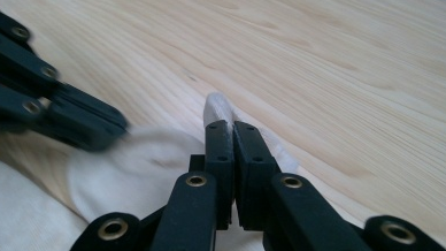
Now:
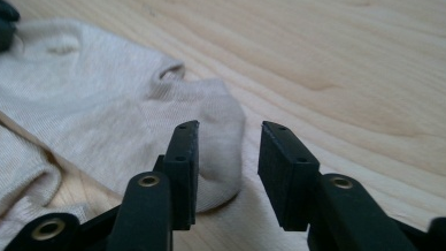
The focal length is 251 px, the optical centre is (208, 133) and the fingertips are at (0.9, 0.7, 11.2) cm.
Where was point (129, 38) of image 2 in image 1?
[169, 102]
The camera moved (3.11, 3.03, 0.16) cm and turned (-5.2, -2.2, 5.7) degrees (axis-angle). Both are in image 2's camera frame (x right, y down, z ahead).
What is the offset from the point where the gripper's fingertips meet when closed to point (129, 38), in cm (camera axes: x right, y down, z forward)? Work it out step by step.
Match in image 1: (169, 102)
Lens distortion: small
With the camera's turn undone = (169, 102) rotated by (5.2, 2.2, -5.7) degrees = (174, 82)
Parallax in x = 174 - 129 = 45 px
Pixels from centre = 174 - 208 = -34 px
Depth = (focal length · move right - pixels from centre · move ahead) / parallax = (251 · 3.11 - (-34) · 0.16) / 45 = (780.61 - (-5.44)) / 45 = 786.05 / 45 = 17.5 cm
Right of the camera = (x - centre x) · depth / focal length = (129 - 208) · 17.5 / 251 = -5.5 cm
Down from the camera = (y - centre y) · depth / focal length = (38 - 133) · 17.5 / 251 = -6.6 cm
Offset = (right, down, depth) - fingertips = (-5.5, -6.6, 17.5) - (0.9, 0.7, 11.2) = (-6.4, -7.3, 6.3) cm
If I closed now, would that point be between the fingertips? no
